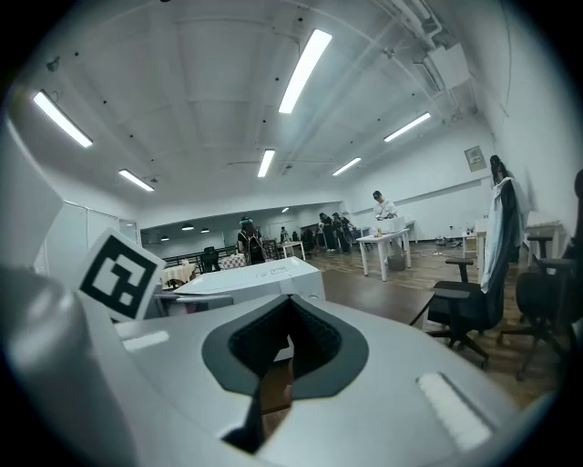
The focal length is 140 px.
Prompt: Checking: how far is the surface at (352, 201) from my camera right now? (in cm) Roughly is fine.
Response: 539 cm

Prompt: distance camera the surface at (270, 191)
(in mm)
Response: 4836 mm

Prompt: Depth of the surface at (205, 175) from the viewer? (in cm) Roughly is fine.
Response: 407 cm

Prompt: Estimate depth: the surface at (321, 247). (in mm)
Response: 5448 mm

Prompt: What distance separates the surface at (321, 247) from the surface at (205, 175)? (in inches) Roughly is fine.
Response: 198 in

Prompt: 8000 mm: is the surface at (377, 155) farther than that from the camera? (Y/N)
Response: N

